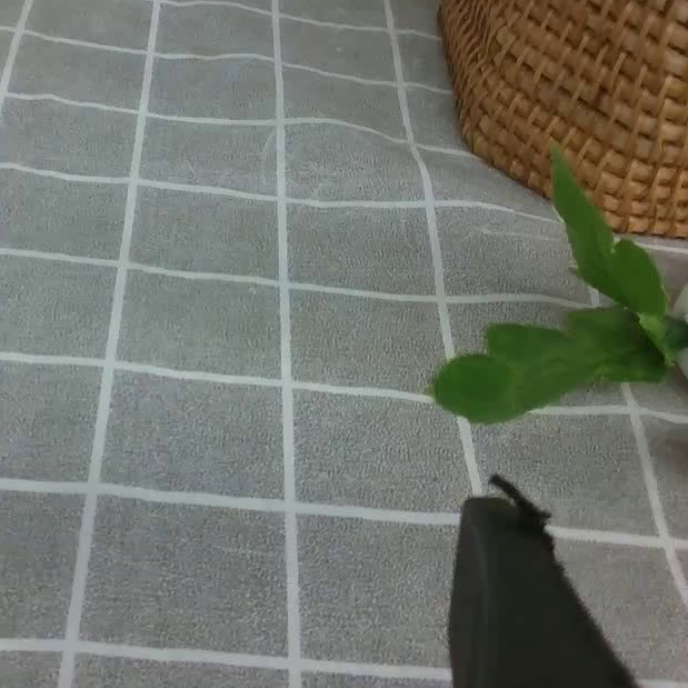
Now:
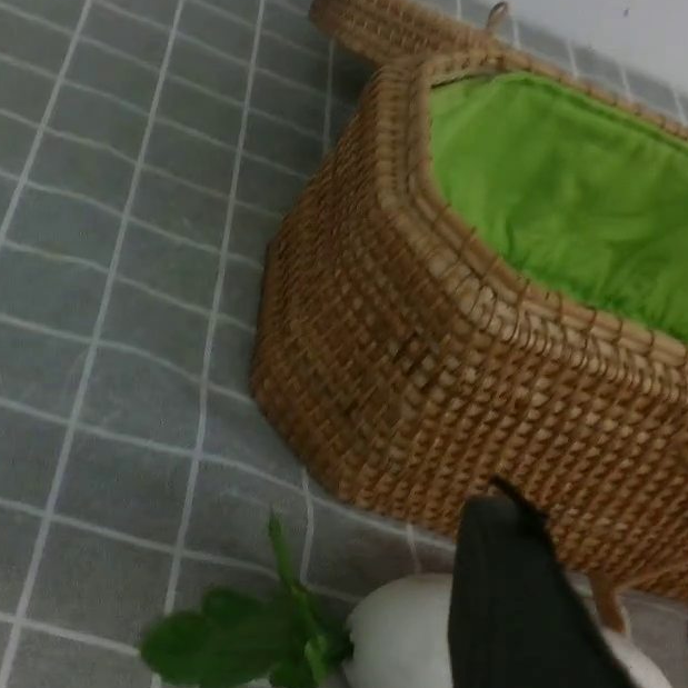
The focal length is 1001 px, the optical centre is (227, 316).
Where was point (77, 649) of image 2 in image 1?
[360, 403]
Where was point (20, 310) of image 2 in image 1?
[192, 108]
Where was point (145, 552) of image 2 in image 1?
[403, 306]
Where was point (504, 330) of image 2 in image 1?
out of view
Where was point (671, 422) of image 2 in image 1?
out of view
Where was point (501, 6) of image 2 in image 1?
out of view
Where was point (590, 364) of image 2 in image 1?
out of view
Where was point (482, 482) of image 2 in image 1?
out of view
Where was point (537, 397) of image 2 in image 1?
out of view
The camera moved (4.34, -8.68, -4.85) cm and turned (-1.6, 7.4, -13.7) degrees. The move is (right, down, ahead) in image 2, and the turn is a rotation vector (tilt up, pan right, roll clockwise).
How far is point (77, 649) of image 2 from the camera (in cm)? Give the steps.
Same point in image 1: (360, 403)
Lens distortion: small
With the camera's turn undone = (360, 403) rotated by (1.6, -7.4, 13.7) degrees = (210, 388)
Parallax in y = 388 - 649 = -261 px
Pixels from centre = 388 - 316 = 72 px
Depth = (focal length × move down - pixels from centre × move ahead) / parallax = (1001 × (-8.68) - 72 × (-4.85)) / (-261) = (-8688.68 - (-349.2)) / (-261) = -8339.48 / (-261) = 32.0 cm
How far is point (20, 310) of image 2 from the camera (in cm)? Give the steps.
Same point in image 1: (192, 108)
Lens distortion: small
With the camera's turn undone = (192, 108) rotated by (1.6, -7.4, 13.7) degrees = (117, 59)
Parallax in y = 59 - 310 = -251 px
Pixels from centre = 59 - 316 = -257 px
Depth = (focal length × move down - pixels from centre × move ahead) / parallax = (1001 × (-8.68) - (-257) × (-4.85)) / (-251) = (-8688.68 - 1246.45) / (-251) = -9935.13 / (-251) = 39.6 cm
